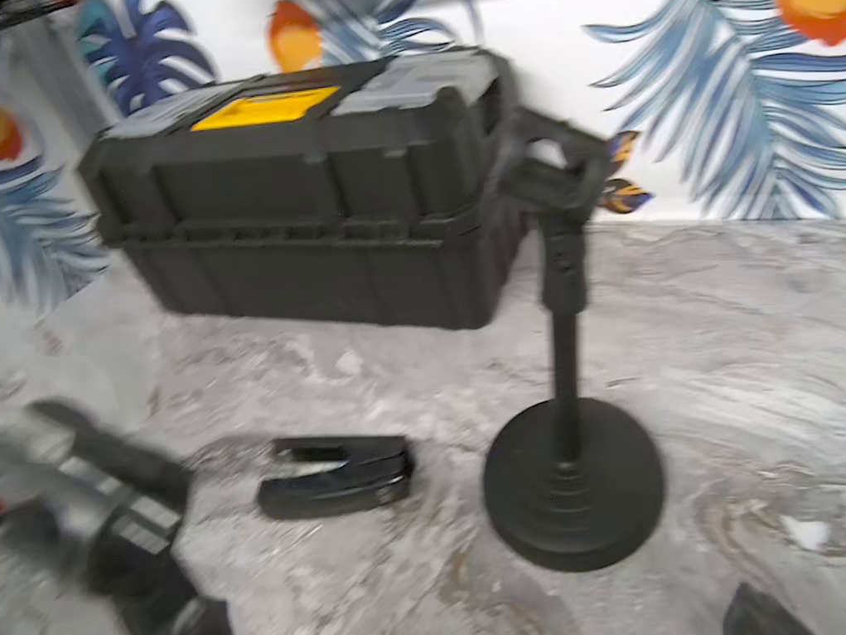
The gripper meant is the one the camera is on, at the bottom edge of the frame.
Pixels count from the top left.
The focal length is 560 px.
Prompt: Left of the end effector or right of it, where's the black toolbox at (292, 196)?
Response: Left, I think.

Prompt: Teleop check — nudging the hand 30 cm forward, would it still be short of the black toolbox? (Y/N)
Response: Y.

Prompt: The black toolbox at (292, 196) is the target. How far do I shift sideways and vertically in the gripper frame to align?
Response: Shift 16.5 cm left and 3.8 cm down.

